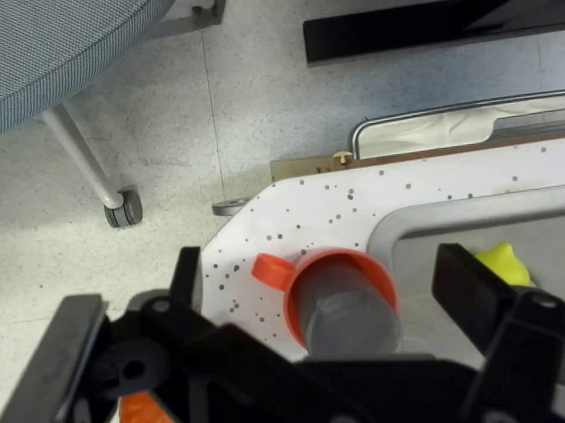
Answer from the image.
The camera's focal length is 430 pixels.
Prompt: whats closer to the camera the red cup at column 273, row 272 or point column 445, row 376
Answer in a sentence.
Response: Comparing how far the red cup at column 273, row 272 and point column 445, row 376 are from the camera, the nearer is point column 445, row 376.

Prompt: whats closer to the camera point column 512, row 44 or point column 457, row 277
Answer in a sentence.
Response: Comparing how far point column 512, row 44 and point column 457, row 277 are from the camera, the nearer is point column 457, row 277.

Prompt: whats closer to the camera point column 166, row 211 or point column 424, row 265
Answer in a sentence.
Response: Comparing how far point column 166, row 211 and point column 424, row 265 are from the camera, the nearer is point column 424, row 265.

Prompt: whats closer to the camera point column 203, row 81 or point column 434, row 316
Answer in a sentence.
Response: Comparing how far point column 203, row 81 and point column 434, row 316 are from the camera, the nearer is point column 434, row 316.

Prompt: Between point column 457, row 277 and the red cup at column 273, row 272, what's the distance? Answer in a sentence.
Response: In the real scene, point column 457, row 277 and the red cup at column 273, row 272 are separated by 101 mm, point to point.

